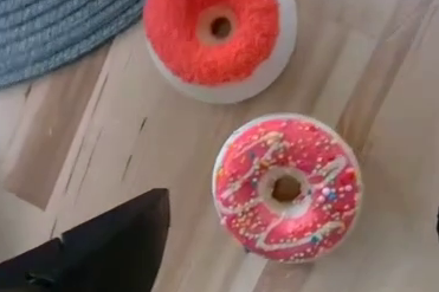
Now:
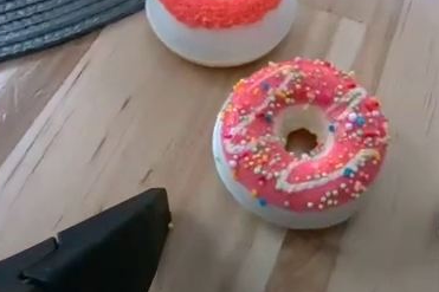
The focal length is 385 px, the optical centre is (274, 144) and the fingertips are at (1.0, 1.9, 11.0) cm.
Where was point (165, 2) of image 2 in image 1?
[159, 55]
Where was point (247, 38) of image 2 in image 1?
[240, 88]
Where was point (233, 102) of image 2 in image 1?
[224, 166]
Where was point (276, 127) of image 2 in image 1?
[260, 189]
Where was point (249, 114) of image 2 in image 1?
[236, 181]
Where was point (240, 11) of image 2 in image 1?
[230, 69]
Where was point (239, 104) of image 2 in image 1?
[228, 171]
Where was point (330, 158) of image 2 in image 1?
[301, 226]
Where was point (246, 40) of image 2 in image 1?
[239, 90]
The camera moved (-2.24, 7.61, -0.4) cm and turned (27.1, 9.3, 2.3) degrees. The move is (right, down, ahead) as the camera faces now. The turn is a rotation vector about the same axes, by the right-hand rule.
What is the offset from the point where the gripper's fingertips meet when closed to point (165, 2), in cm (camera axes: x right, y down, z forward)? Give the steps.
Match in image 1: (159, 55)
Lens distortion: small
Without the rotation = (159, 55) rotated by (-27.1, -9.3, -2.3) degrees = (85, 248)
Shift in y = 248 - 2 = 246 px
Pixels from centre = 248 - 144 = 104 px
Depth = (focal length · move down - pixels from centre · move ahead) / shift = (385 · 7.61 - 104 · (-0.4)) / 246 = (2929.85 - (-41.6)) / 246 = 2971.45 / 246 = 12.1 cm
Right of the camera = (x - centre x) · depth / focal length = (165 - 274) · 12.1 / 385 = -3.4 cm
Down from the camera = (y - centre y) · depth / focal length = (2 - 144) · 12.1 / 385 = -4.5 cm
Offset = (right, down, depth) - fingertips = (-3.4, -4.5, 12.1) - (1.0, 1.9, 11.0) = (-4.4, -6.4, 1.1) cm
Would closing now pinch that exact spot? no
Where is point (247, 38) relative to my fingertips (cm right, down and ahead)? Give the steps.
Match in image 1: (240, 88)
Lens distortion: small
Without the rotation = (240, 88) rotated by (-27.1, -9.3, -2.3) degrees = (173, 280)
Shift in y = 280 - 38 = 242 px
Pixels from centre = 280 - 144 = 136 px
Depth = (focal length · move down - pixels from centre · move ahead) / shift = (385 · 7.61 - 136 · (-0.4)) / 242 = (2929.85 - (-54.4)) / 242 = 2984.25 / 242 = 12.3 cm
Right of the camera = (x - centre x) · depth / focal length = (247 - 274) · 12.3 / 385 = -0.9 cm
Down from the camera = (y - centre y) · depth / focal length = (38 - 144) · 12.3 / 385 = -3.4 cm
Offset = (right, down, depth) - fingertips = (-0.9, -3.4, 12.3) - (1.0, 1.9, 11.0) = (-1.9, -5.3, 1.3) cm
Would closing now pinch that exact spot? no
